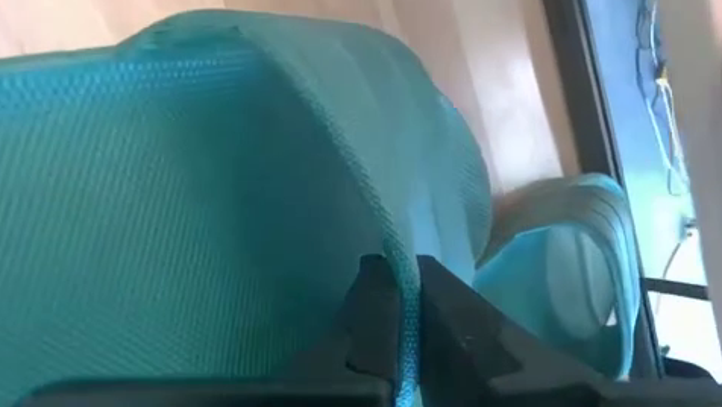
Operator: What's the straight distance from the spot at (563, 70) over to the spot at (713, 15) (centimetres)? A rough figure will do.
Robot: 25 centimetres.
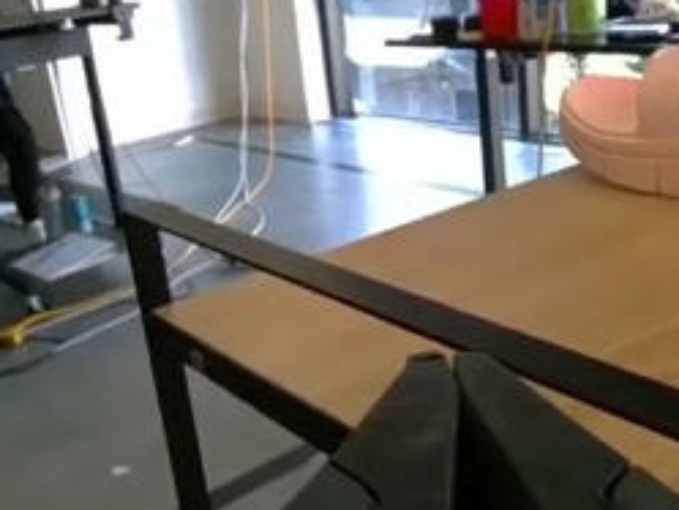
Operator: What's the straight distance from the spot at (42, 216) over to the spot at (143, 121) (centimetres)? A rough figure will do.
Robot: 132 centimetres.
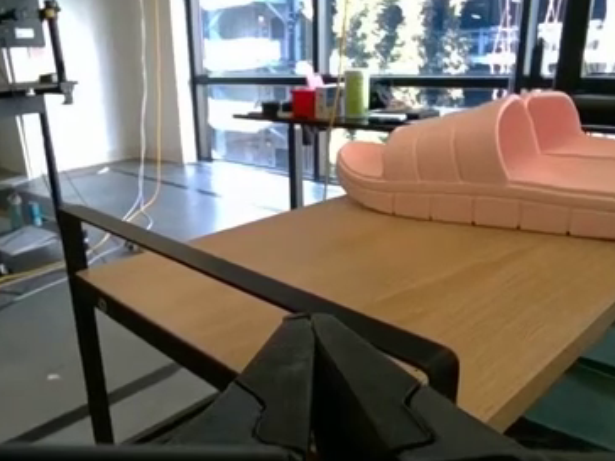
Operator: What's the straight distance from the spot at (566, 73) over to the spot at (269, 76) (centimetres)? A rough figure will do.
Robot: 296 centimetres.
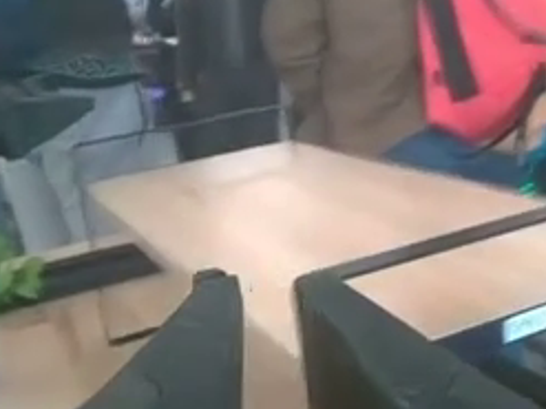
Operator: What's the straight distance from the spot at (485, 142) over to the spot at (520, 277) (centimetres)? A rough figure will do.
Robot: 78 centimetres.
